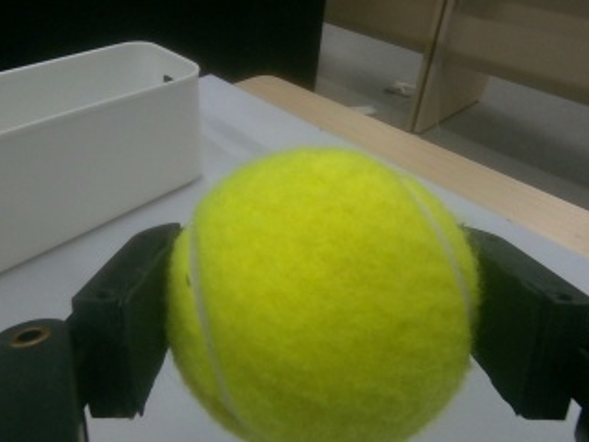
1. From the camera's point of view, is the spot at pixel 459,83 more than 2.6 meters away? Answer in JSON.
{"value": false}
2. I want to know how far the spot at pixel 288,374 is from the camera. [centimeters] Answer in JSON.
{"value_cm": 6.7}
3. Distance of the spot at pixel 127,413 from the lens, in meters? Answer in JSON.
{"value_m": 0.067}
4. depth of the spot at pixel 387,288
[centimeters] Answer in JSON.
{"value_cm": 7.0}
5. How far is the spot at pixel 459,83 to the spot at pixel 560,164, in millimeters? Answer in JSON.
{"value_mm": 546}
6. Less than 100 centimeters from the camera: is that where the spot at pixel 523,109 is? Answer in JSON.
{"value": false}
